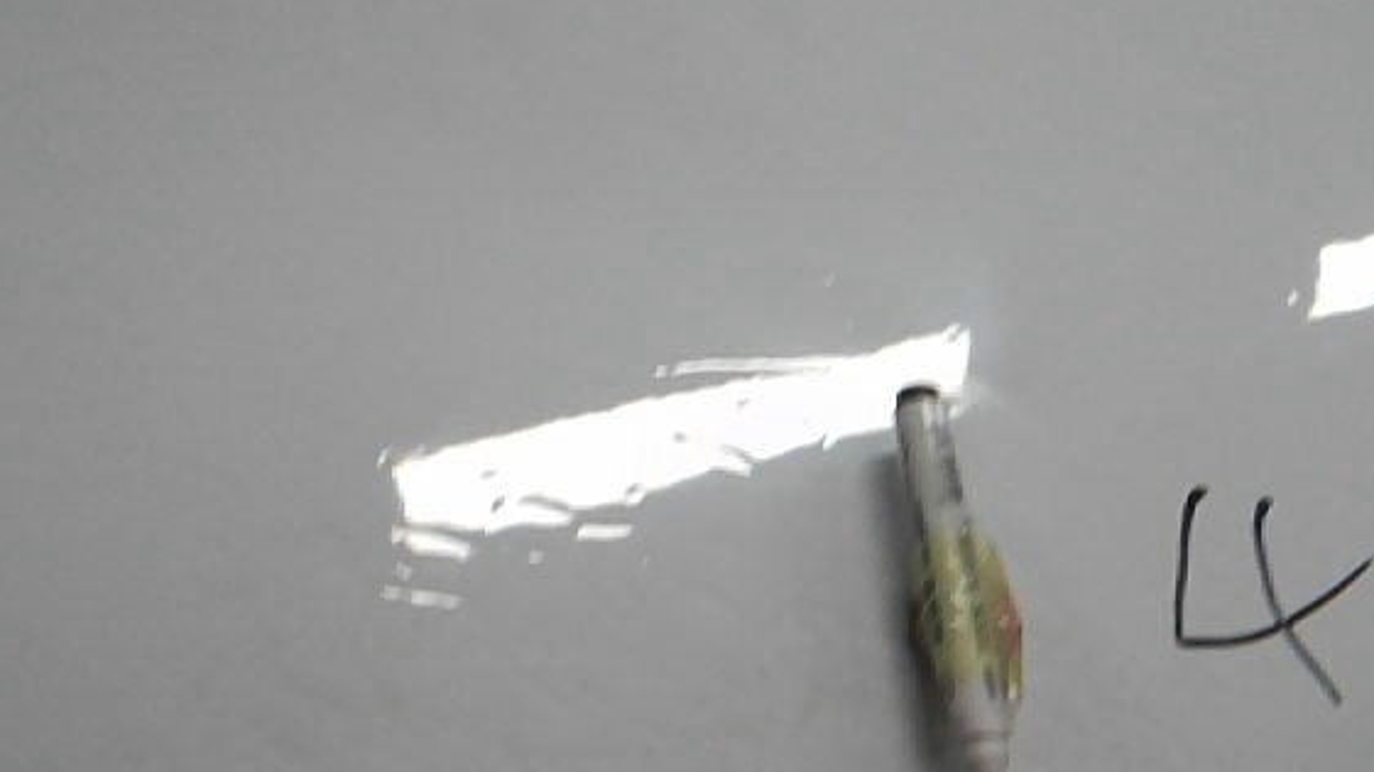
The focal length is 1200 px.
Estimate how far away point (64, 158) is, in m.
0.333
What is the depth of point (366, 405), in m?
0.322
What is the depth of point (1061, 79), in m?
0.401
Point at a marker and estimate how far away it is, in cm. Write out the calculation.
Position in the image: (968, 618)
Edge pixels: (917, 626), (1012, 595)
Size in the image = √((1012 − 917)² + (626 − 595)²) = 100 px
Actual size ≈ 2.6 cm
Distance from the camera = focal length × actual size ÷ size in the image = 1200 × 2.6 ÷ 100 = 31.2 cm
